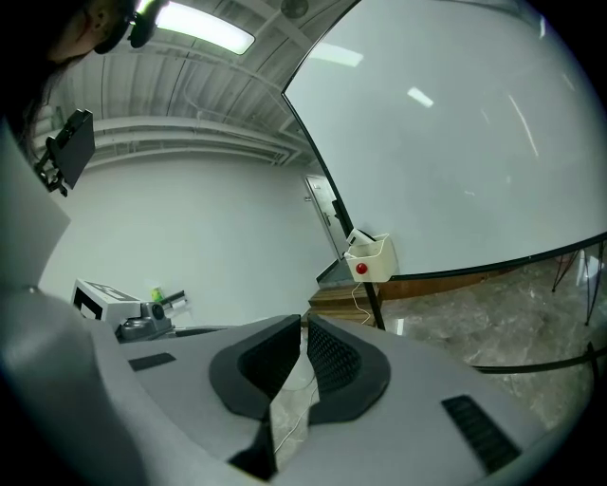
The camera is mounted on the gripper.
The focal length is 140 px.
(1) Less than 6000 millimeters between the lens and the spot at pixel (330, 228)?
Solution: Yes
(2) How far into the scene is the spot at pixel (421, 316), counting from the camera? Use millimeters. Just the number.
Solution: 1025
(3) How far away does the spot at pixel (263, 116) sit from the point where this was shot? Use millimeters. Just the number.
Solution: 1595
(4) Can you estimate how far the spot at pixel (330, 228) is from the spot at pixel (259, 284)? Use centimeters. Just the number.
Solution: 209.2
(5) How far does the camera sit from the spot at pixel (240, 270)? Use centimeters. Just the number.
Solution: 146.4
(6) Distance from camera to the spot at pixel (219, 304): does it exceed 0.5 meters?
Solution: Yes
